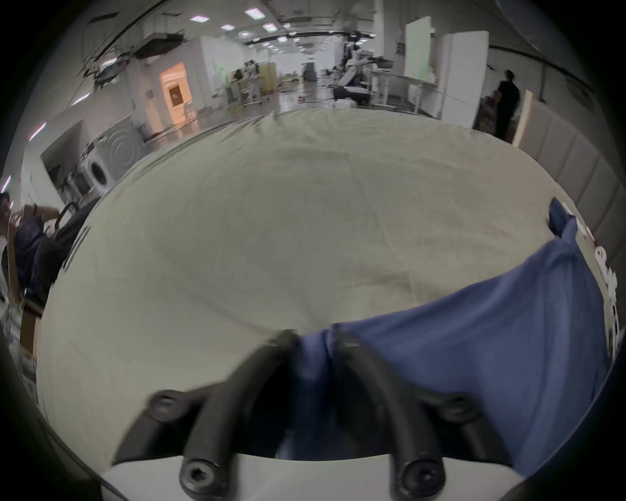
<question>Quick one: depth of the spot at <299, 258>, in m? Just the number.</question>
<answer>0.143</answer>
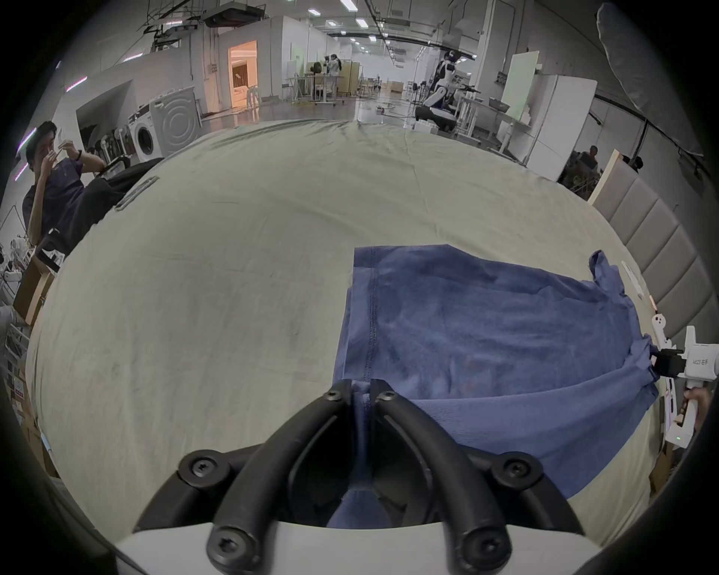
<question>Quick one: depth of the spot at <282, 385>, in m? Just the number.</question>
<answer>0.135</answer>
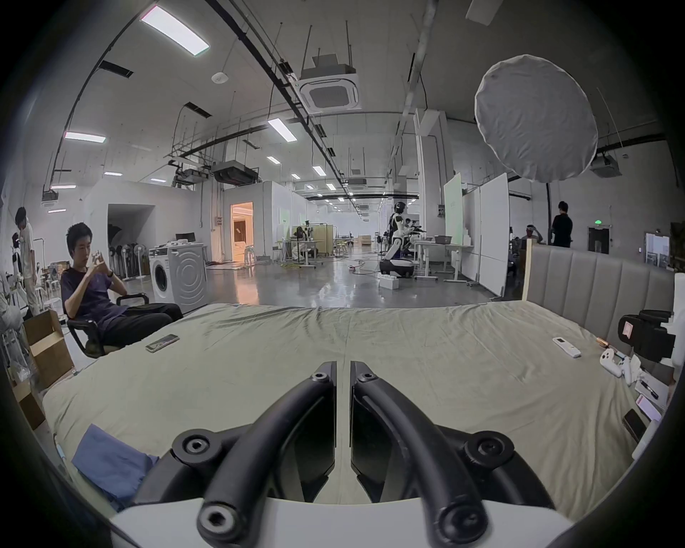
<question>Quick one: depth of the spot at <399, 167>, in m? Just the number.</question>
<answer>6.620</answer>
